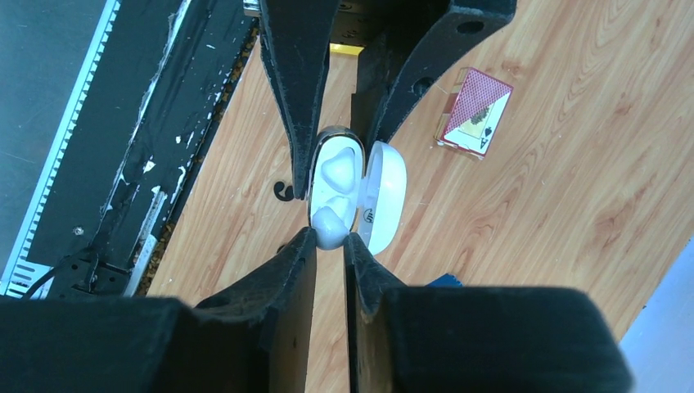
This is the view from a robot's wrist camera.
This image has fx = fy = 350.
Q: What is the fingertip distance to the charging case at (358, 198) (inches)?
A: The charging case at (358, 198) sits 0.9 inches from the gripper's fingertips.
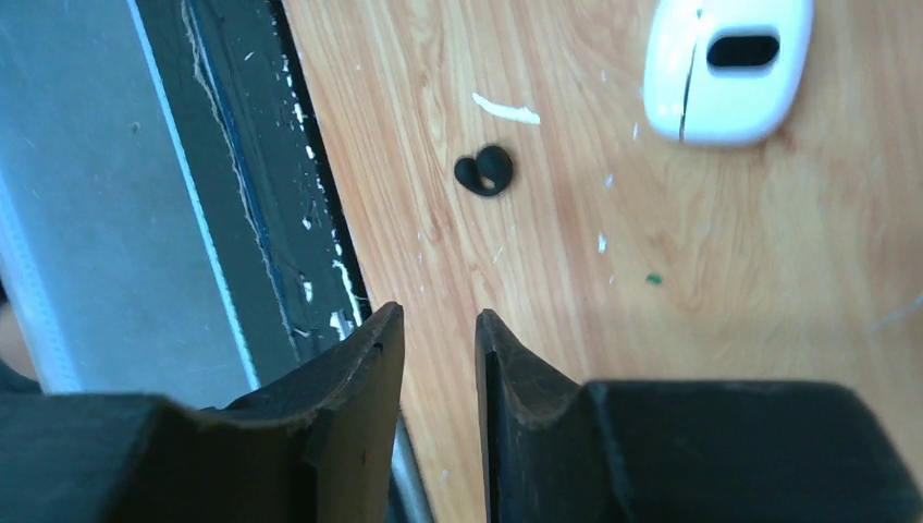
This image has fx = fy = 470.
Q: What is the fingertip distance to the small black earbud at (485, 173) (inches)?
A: The small black earbud at (485, 173) sits 3.1 inches from the gripper's fingertips.
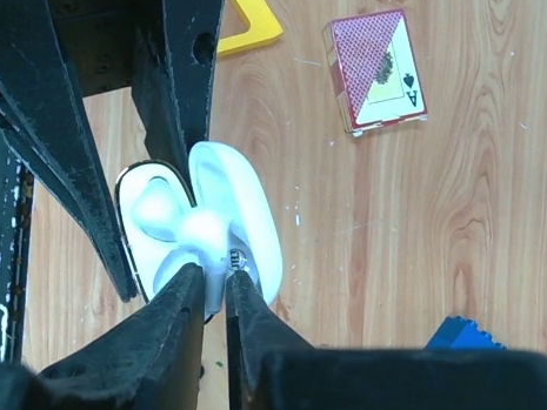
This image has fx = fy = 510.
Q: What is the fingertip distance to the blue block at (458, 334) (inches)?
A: The blue block at (458, 334) sits 12.5 inches from the gripper's fingertips.
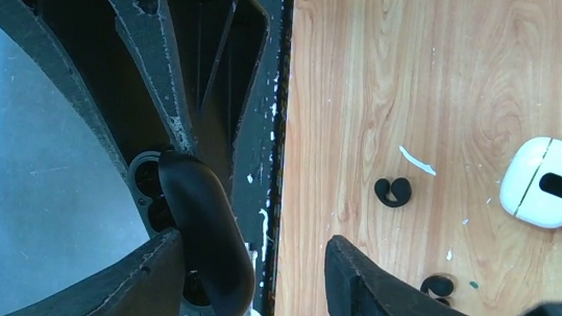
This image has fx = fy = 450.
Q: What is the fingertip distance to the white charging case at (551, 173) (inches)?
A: The white charging case at (551, 173) sits 8.4 inches from the gripper's fingertips.
